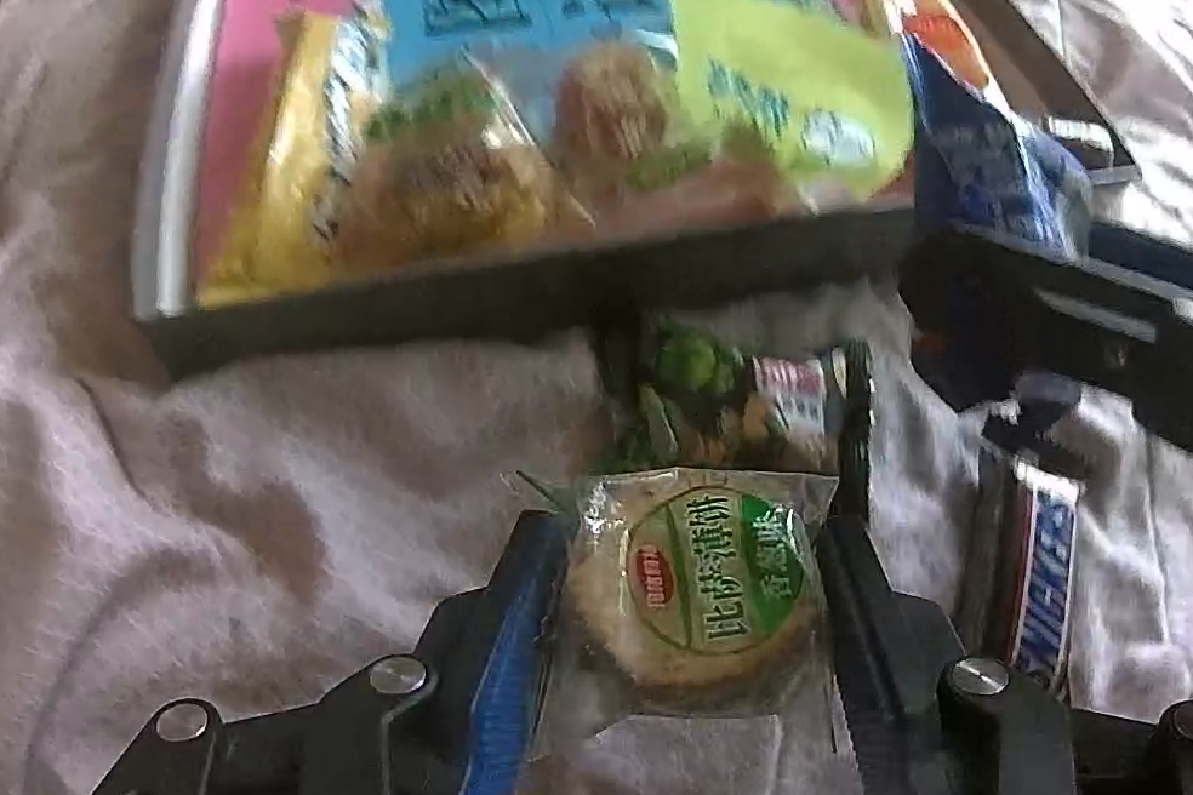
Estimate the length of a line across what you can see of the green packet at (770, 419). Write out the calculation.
Physical span ≈ 6.1 cm
Opposite edges: (620, 402), (871, 431)
Apparent span = √((871 - 620)² + (431 - 402)²) = 253 px
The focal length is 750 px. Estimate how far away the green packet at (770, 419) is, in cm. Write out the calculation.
Distance = focal length × physical span / apparent span = 750 × 6.1 / 253 = 18.1 cm
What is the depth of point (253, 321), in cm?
13.8
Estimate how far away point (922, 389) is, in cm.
20.7
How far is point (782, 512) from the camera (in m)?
0.103
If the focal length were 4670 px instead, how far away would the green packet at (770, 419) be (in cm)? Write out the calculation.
Distance = focal length × physical span / apparent span = 4670 × 6.1 / 253 = 112.6 cm
